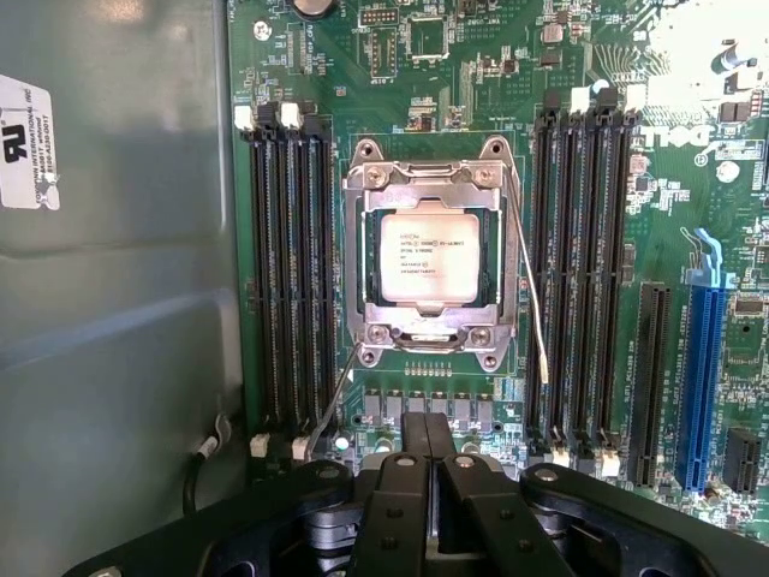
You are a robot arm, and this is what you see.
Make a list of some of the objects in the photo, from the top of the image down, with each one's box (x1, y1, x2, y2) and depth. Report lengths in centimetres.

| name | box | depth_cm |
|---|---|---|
| green computer motherboard | [228, 0, 769, 542] | 19.2 |
| black PCIe slot | [525, 111, 558, 439] | 18.5 |
| black PCIe slot | [594, 113, 636, 444] | 19.4 |
| black PCIe slot | [549, 115, 583, 439] | 19.0 |
| black PCIe slot | [572, 115, 610, 435] | 19.0 |
| metal CPU socket bracket | [342, 136, 520, 373] | 19.6 |
| black PCIe slot | [315, 141, 335, 411] | 22.1 |
| black PCIe slot | [251, 142, 281, 426] | 21.3 |
| blue PCIe slot | [675, 230, 734, 492] | 18.4 |
| black RAM slot | [627, 284, 670, 487] | 19.5 |

